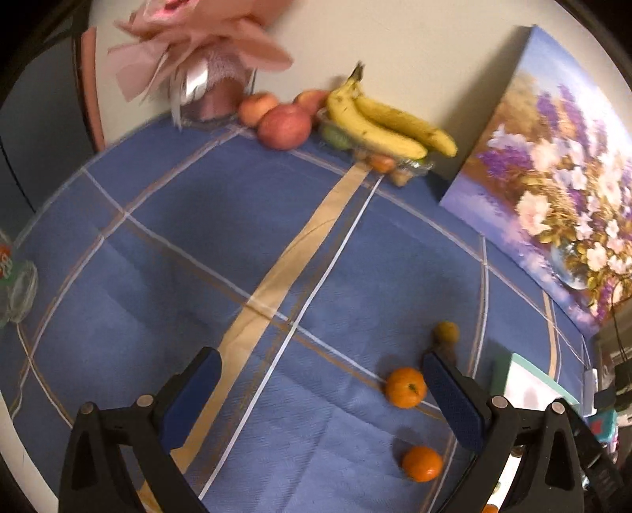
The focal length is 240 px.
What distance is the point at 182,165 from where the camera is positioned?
26.2 centimetres

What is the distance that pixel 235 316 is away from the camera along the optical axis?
19.0cm

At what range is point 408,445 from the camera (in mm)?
166

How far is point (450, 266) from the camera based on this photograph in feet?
0.90

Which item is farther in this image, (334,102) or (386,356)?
(334,102)

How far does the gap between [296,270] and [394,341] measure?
0.11m

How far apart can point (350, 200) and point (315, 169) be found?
69mm

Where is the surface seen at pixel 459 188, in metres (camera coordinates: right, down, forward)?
(0.216, -0.138, 0.309)

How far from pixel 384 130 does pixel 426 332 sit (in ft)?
0.93

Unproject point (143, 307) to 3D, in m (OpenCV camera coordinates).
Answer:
(-0.155, 0.026, 0.171)

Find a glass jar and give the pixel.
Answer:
(16, 284)

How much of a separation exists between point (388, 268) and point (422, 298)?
0.05m

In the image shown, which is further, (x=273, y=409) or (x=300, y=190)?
(x=300, y=190)

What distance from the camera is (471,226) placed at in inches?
13.25

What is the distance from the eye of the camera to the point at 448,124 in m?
0.31

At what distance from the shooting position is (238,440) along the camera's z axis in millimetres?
144

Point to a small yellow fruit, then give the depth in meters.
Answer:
(446, 332), 0.211 meters

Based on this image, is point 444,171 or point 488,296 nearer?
point 488,296

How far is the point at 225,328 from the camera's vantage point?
183mm

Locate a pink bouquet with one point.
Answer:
(198, 51)
